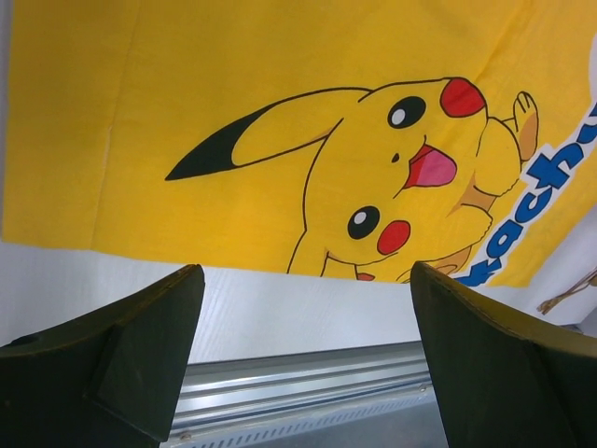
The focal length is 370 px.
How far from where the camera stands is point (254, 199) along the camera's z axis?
238 millimetres

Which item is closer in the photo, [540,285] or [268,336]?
[268,336]

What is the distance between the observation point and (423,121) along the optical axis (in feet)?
0.84

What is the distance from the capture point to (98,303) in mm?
240

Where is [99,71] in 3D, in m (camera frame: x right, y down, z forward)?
(-0.094, -0.070, 0.166)

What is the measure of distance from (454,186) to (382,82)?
0.417 feet

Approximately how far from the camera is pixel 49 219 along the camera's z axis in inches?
7.66

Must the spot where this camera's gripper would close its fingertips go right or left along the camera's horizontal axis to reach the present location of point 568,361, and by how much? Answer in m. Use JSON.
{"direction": "right", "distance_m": 0.042}

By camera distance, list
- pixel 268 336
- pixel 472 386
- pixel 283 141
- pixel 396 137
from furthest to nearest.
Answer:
pixel 268 336
pixel 396 137
pixel 283 141
pixel 472 386

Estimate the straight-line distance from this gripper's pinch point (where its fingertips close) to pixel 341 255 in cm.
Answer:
15.4

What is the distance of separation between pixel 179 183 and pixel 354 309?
22.3 centimetres

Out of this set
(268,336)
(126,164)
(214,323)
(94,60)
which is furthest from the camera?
(268,336)

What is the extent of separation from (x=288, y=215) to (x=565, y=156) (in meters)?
0.29

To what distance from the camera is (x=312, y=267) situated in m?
0.30

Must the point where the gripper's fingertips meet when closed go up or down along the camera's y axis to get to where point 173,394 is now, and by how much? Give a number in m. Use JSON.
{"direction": "down", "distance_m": 0.035}

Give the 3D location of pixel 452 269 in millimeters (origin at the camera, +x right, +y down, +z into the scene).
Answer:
(158, 47, 384)

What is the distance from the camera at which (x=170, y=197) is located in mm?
215

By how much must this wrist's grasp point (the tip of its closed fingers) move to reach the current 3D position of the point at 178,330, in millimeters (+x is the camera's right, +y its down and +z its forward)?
(-42, 16, -29)

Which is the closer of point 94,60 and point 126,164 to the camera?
point 94,60

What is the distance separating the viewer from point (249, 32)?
7.13 inches

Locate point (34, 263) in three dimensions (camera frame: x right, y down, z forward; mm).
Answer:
(-155, 22, 207)

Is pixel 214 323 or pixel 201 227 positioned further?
pixel 214 323

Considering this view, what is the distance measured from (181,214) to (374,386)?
1.260 feet

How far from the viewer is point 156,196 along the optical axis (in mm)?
211

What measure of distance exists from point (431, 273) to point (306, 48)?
5.51 inches

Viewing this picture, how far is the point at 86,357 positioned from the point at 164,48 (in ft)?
0.49

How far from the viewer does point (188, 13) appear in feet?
0.55
